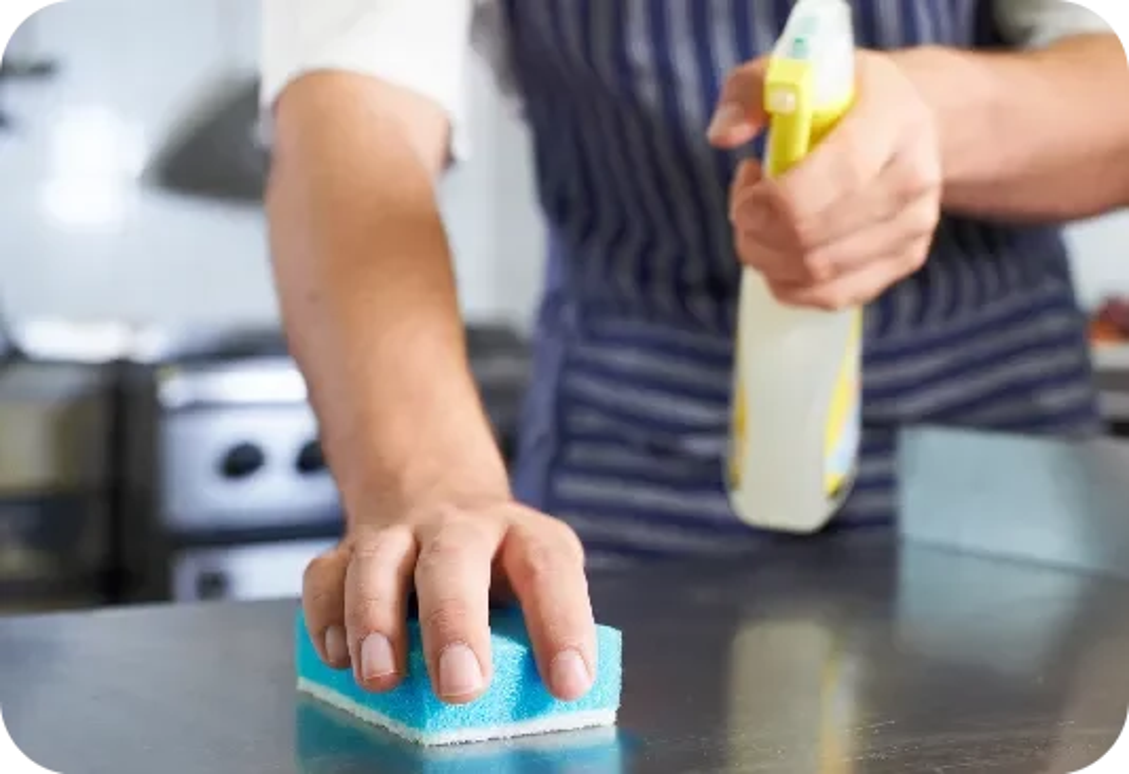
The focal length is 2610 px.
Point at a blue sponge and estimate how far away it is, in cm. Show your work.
Location: (491, 707)
Edges: (301, 690), (618, 690)
Size in pixels = 618 - 301 = 317 px
Physical size ≈ 10.0 cm
Distance = focal length × physical size / size in pixels = 2610 × 10.0 / 317 = 82.3 cm
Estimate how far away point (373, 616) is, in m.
0.822
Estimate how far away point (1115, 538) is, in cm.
113.6
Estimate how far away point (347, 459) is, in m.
0.986
